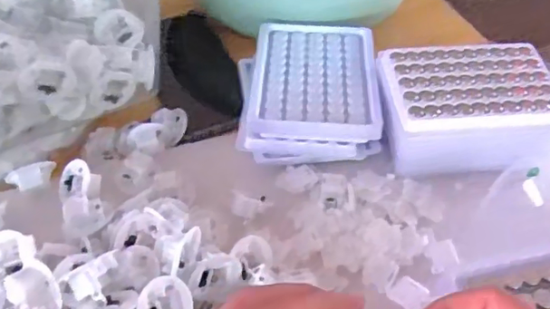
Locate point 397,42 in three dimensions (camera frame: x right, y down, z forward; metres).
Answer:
(0.145, -0.133, 0.622)

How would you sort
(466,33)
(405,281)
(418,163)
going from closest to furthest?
(405,281) < (418,163) < (466,33)

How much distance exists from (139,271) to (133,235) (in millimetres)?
26

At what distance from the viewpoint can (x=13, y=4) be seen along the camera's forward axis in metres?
0.396

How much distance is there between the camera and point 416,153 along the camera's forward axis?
37.2 centimetres

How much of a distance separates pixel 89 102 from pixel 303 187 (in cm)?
16.2

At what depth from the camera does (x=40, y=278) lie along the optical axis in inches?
11.57

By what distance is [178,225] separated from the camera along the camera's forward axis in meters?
0.333

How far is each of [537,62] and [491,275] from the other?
0.188 metres

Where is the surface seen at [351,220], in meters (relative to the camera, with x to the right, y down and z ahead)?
(0.053, 0.046, 0.368)

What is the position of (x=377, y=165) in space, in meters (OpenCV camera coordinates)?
(0.078, 0.008, 0.402)

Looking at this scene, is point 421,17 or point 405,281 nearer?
point 405,281

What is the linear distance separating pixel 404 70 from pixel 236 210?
0.536 feet

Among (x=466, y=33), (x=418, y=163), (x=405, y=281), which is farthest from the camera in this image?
(x=466, y=33)

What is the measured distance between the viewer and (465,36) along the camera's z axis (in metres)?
0.589

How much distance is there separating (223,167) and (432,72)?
176 mm

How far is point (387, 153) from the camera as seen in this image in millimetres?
409

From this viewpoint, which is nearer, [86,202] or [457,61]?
[86,202]

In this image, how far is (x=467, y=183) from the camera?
0.377 metres

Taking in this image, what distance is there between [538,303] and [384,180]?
13.4cm

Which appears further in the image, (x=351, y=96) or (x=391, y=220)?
(x=351, y=96)

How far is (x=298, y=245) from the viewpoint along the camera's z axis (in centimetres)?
35.9

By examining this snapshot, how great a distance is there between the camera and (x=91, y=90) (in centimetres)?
37.4
